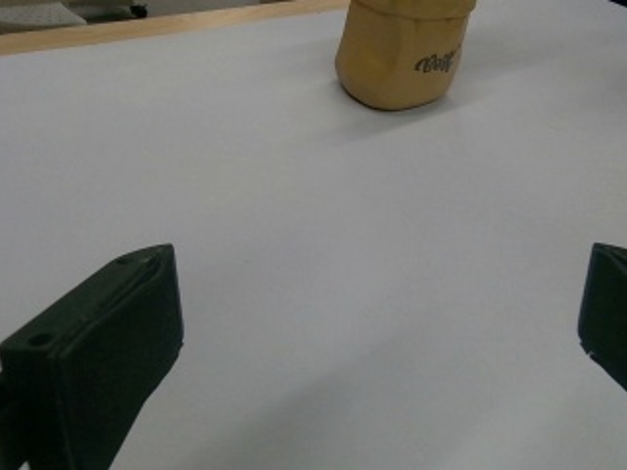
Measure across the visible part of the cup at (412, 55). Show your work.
Real span: about 8.1 cm
Endpoints: (336, 55), (459, 55)
Span in pixels = 459 - 336 = 123 px
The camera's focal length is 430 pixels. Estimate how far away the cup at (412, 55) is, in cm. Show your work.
Depth = focal length * real span / span in pixels = 430 * 8.1 / 123 = 28.3 cm
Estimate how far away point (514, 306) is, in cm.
18.0
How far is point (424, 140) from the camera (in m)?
0.266
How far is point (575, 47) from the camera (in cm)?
40.9
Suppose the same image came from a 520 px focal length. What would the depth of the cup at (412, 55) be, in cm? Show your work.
Depth = focal length * real span / span in pixels = 520 * 8.1 / 123 = 34.2 cm
